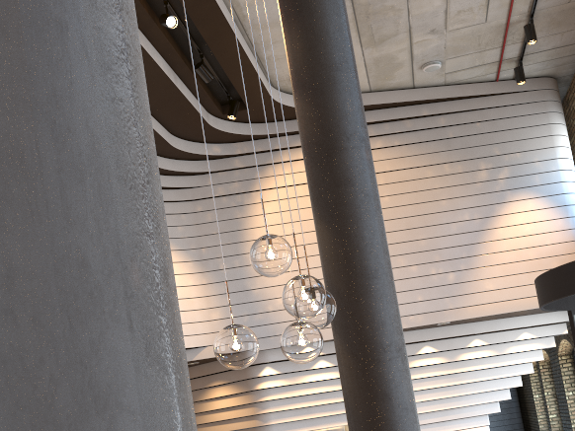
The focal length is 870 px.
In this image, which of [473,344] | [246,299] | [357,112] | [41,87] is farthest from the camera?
[473,344]

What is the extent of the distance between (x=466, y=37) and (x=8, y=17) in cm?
1194

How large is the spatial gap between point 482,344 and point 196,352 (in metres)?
4.56

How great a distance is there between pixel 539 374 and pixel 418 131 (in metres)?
12.9

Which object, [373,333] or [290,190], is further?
[290,190]

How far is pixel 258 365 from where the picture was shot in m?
12.7

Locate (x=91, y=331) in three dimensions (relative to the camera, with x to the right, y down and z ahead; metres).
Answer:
(-0.07, 0.04, 0.30)

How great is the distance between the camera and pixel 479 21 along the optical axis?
37.3 ft

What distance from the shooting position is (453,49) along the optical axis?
12092 mm

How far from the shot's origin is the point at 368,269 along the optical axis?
4617 millimetres

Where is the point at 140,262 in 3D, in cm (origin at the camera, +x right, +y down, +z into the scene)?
(-6, 2, 34)

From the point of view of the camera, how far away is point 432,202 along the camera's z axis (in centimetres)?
1308

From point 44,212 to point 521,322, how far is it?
14.0 metres

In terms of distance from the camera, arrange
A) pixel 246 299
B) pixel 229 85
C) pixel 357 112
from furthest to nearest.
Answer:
pixel 246 299
pixel 229 85
pixel 357 112

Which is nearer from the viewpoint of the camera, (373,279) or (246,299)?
(373,279)

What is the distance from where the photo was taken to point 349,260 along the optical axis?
4.63 m

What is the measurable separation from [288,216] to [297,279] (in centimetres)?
964

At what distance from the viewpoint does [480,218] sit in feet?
43.0

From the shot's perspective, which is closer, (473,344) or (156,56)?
(156,56)

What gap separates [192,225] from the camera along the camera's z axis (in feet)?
41.9

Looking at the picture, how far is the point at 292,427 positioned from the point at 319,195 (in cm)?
880

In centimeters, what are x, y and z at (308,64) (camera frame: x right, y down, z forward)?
(11, -81, 491)

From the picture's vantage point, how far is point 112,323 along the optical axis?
307 millimetres
